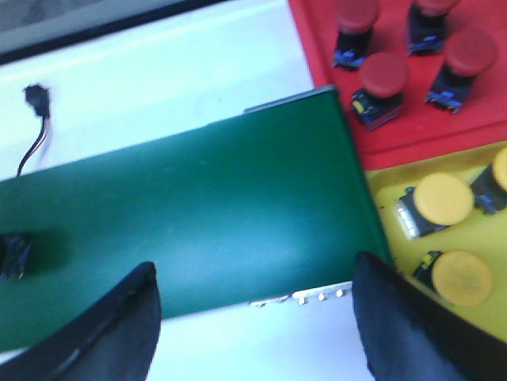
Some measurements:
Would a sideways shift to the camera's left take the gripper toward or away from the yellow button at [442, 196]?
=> away from
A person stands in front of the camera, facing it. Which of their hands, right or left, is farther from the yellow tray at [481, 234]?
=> right
